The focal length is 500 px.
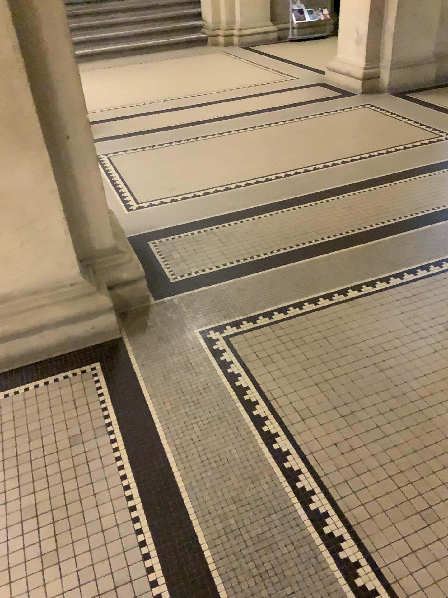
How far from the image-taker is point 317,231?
2928 millimetres

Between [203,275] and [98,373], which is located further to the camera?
[203,275]

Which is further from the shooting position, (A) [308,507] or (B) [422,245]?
(B) [422,245]

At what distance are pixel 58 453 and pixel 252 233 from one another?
1702mm

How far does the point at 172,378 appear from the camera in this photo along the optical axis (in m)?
1.98

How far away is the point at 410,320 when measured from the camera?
2.17 m

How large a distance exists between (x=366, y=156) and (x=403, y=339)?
219 cm

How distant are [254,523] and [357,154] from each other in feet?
10.3

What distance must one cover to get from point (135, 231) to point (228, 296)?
95cm

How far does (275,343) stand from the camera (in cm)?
212

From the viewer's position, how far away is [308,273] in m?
2.57

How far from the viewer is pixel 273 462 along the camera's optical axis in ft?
5.34

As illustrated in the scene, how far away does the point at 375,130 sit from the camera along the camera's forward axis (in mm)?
4340

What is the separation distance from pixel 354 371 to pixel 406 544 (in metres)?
0.69

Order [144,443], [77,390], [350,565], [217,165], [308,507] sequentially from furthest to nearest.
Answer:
[217,165], [77,390], [144,443], [308,507], [350,565]

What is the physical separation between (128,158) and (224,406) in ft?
9.33

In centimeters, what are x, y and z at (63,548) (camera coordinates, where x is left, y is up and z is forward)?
(46, -74, 144)

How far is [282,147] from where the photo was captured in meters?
4.13

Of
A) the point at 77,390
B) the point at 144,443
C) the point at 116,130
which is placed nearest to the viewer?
the point at 144,443

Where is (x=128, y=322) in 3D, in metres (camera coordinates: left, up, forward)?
(0.44, -0.14, 2.30)

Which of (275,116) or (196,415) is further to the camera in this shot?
(275,116)

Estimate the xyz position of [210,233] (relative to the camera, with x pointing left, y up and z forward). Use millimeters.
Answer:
(78, 352, 2977)

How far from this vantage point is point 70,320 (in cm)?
211
